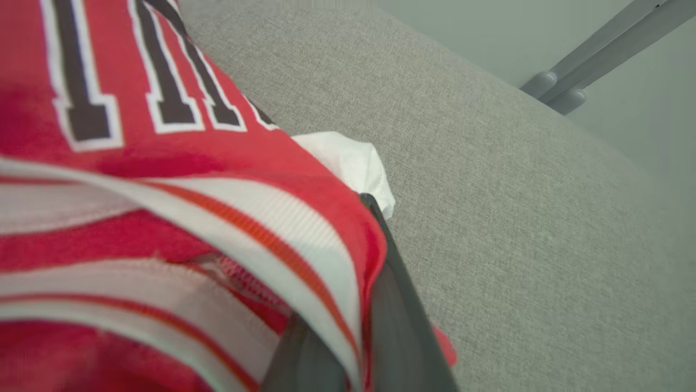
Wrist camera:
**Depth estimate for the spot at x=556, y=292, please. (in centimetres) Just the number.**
15.6

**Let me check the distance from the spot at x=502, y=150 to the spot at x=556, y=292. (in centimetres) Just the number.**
9.7

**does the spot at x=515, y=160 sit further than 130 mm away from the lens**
Yes

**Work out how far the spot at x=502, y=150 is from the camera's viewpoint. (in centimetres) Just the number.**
18.9

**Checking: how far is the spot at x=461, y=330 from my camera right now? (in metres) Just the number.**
0.135

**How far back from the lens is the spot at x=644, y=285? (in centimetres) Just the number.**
17.8

